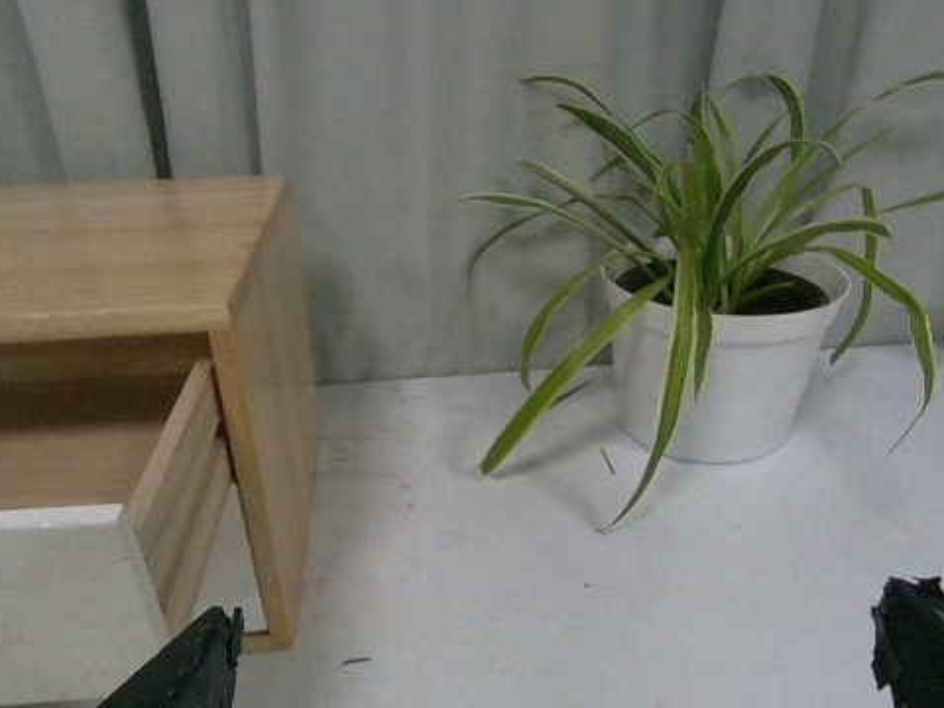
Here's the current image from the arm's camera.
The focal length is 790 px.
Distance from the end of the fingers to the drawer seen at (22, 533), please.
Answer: around 16.4 cm
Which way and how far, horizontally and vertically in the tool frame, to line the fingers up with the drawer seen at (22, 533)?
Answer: left 12.5 cm / down 5.7 cm
